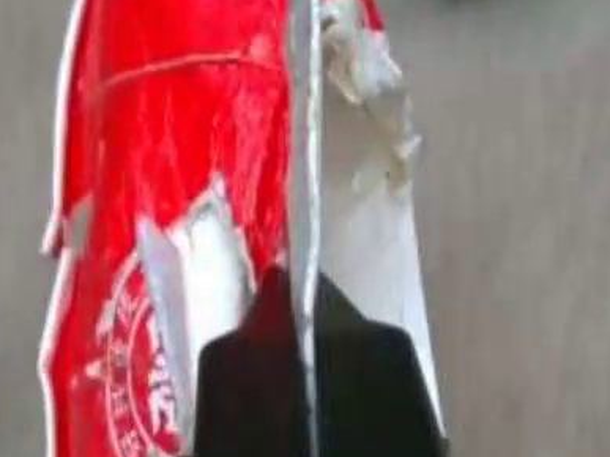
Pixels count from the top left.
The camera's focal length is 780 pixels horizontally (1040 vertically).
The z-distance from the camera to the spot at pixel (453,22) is 34.0 centimeters.
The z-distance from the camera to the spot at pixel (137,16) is 17.3 centimeters.
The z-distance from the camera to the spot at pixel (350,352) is 12.3 centimeters.
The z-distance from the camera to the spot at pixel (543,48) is 33.0 centimeters.
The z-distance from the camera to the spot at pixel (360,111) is 16.0 centimeters.
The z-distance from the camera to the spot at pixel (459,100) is 31.7 centimeters.
